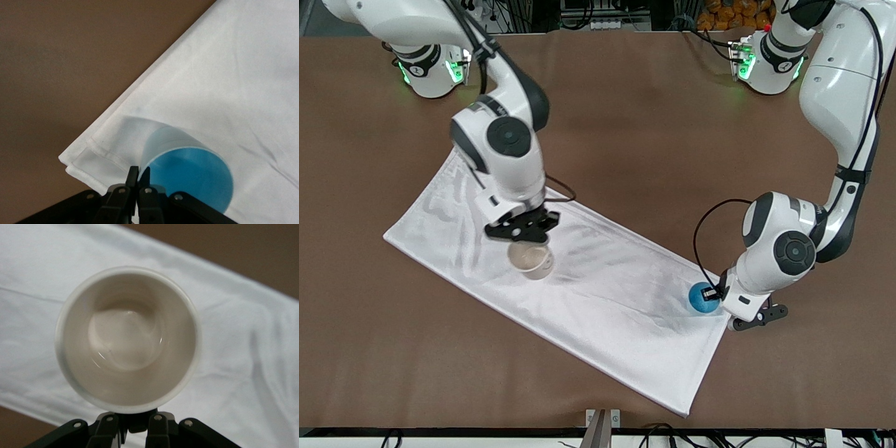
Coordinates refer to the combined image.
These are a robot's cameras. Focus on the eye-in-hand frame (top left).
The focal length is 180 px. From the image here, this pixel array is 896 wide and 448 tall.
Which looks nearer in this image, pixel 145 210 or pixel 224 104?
pixel 145 210

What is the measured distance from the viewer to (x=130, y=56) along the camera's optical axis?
0.692 feet

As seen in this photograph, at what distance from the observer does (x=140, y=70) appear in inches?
8.46

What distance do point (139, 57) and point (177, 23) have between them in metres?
0.060

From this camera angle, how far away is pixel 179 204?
0.339 ft

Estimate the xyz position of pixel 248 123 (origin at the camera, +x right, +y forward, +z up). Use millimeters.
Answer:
(127, 235, -12)

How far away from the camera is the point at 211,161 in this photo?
0.186m

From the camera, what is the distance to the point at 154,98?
0.217 metres

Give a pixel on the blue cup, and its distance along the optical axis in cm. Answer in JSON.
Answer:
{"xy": [196, 175], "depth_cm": 19.8}

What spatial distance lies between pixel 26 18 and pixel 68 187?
0.202 meters

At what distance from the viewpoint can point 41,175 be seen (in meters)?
0.220

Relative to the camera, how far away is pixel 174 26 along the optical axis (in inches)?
8.31

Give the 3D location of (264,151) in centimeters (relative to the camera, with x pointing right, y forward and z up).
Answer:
(15.4, 24.3, -5.0)

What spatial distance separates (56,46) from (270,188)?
332 millimetres

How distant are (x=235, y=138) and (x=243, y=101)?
48mm

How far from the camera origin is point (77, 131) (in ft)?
0.711

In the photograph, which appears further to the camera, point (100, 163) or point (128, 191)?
point (100, 163)

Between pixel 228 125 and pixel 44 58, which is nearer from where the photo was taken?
pixel 44 58
